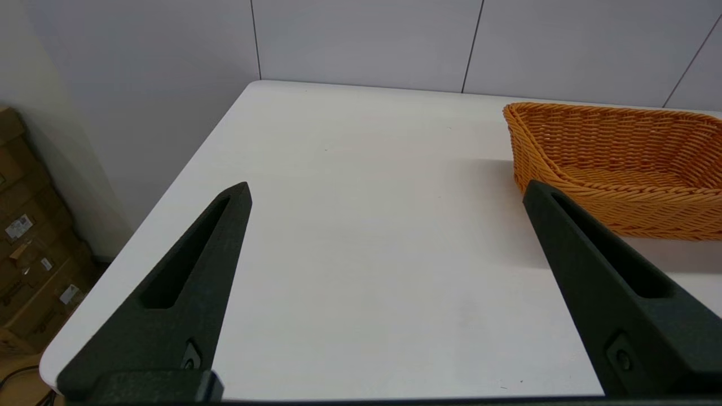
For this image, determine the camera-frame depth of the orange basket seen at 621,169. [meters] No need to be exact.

0.51

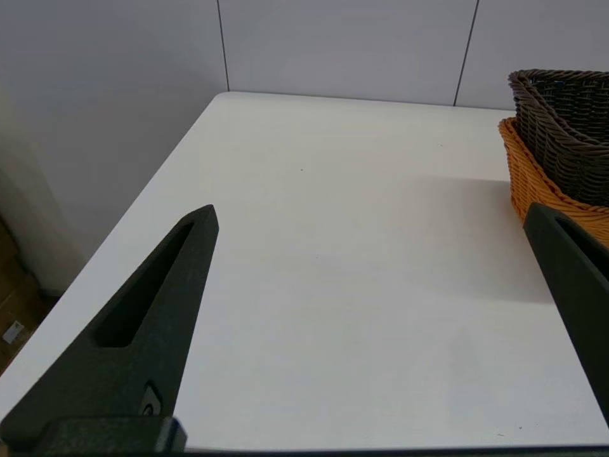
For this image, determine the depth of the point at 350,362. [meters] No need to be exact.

0.31

